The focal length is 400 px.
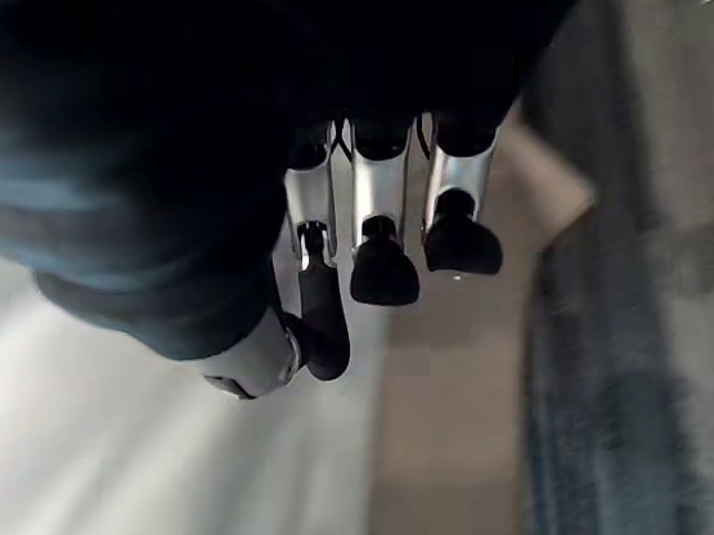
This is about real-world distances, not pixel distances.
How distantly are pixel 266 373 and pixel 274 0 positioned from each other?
0.329ft

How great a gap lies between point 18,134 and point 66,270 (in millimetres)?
30

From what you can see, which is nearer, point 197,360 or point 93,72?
point 93,72

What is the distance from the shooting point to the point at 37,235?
2.67 inches

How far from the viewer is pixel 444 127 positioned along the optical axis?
0.417 ft

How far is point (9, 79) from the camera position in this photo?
4.8cm

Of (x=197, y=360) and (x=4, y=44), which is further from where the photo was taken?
(x=197, y=360)

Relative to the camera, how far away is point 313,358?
0.165 meters

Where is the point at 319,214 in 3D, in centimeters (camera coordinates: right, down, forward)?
(-1.6, -2.3, 17.8)

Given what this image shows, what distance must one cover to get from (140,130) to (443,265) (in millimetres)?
102

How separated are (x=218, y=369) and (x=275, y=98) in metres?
0.077

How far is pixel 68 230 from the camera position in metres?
0.066

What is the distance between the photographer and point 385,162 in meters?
0.156

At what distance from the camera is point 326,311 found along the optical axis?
170 mm

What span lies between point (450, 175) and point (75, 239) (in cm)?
10.9

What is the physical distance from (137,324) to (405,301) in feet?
0.316

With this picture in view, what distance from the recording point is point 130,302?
0.083 meters

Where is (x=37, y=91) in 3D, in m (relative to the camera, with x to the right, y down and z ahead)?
(-0.040, -0.022, 0.049)

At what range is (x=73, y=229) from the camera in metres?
0.066

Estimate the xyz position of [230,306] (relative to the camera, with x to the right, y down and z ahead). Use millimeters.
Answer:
(-30, 9, 94)
